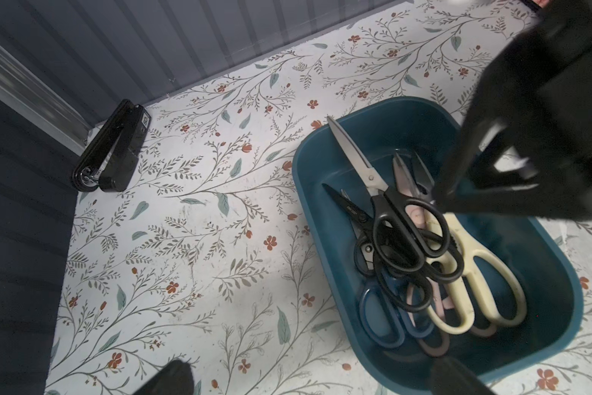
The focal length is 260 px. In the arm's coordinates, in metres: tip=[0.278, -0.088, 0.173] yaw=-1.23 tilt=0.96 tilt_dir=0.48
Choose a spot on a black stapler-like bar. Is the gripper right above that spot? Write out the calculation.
Black stapler-like bar: at (115, 150)
Going straight down, the gripper lands at: (345, 368)
Error right in the image ≈ -0.324 m
Error up in the image ≈ 0.276 m
Image right, in the arm's axes = (cos(yaw), sin(yaw)) = (cos(-1.23), sin(-1.23)) = (0.334, -0.942)
Image up, in the arm's axes = (-sin(yaw), cos(yaw)) = (0.942, 0.334)
Move = error right × image right + error up × image up = -0.324 × (0.334, -0.942) + 0.276 × (0.942, 0.334) = (0.152, 0.397) m
Goal = tip + move = (0.278, -0.088) + (0.152, 0.397) = (0.430, 0.309) m
Length of the move = √(0.152² + 0.397²) = 0.425 m
Lined up (within 0.02 m)? 0.425 ≥ 0.02, so no
